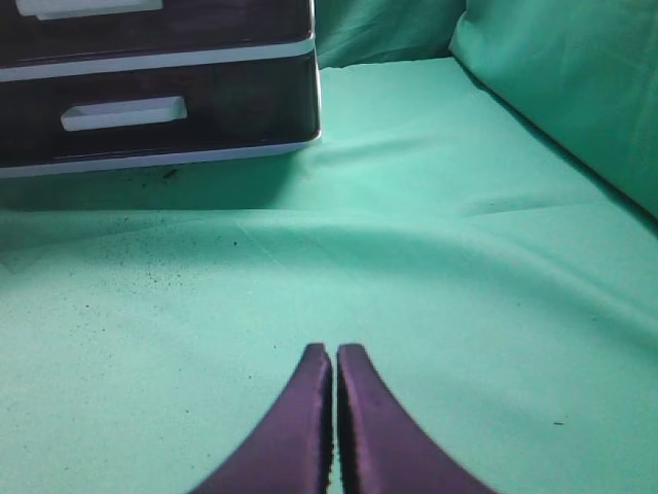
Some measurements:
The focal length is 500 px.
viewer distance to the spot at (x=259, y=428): 8.0 cm
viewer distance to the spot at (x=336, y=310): 24.6 cm
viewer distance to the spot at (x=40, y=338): 25.1 cm
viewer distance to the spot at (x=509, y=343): 22.2 cm
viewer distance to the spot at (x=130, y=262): 28.7 cm
